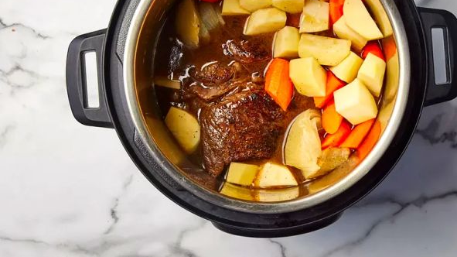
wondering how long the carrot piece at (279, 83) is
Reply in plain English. Around 1.9 in long.
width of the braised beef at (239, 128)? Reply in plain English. 3.2 in
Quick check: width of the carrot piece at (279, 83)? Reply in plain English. I'd say 0.9 in.
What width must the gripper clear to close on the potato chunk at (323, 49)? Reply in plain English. It measures about 1.8 in.
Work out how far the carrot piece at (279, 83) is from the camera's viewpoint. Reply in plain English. It's about 33.7 in away.
